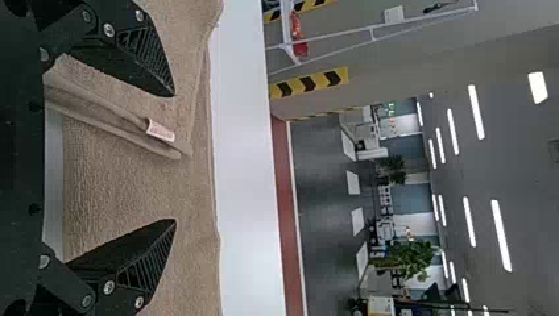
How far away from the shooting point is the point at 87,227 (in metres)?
0.202

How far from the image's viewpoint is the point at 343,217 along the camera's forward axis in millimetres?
5572

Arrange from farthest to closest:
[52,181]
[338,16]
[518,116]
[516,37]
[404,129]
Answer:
1. [404,129]
2. [518,116]
3. [338,16]
4. [516,37]
5. [52,181]

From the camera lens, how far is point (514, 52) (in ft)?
6.223

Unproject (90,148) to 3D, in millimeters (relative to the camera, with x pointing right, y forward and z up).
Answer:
(-144, 211, 6)

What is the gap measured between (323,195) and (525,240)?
311.4 centimetres

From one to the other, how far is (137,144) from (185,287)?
14.7 centimetres

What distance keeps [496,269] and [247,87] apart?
7.451 metres

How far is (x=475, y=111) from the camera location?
5570 millimetres

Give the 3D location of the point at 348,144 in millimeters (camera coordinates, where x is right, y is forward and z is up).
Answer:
(1739, 7677, 339)

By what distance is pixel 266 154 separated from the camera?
1.688ft

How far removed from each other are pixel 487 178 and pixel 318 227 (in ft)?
13.244

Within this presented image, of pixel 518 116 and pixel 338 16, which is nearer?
pixel 338 16

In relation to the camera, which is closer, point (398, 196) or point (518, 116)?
point (518, 116)

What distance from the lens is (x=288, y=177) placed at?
3.045 metres

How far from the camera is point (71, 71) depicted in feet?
0.667

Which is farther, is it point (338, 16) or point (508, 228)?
point (508, 228)

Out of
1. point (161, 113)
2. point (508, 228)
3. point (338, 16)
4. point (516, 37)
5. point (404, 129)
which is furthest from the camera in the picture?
point (404, 129)

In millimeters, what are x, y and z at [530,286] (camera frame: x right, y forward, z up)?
(3774, 4349, -1985)

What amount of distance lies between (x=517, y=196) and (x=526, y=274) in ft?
4.081

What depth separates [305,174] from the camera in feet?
11.928

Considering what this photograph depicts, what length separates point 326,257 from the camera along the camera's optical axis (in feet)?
13.269

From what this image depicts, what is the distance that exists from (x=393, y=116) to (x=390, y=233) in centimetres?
394.7
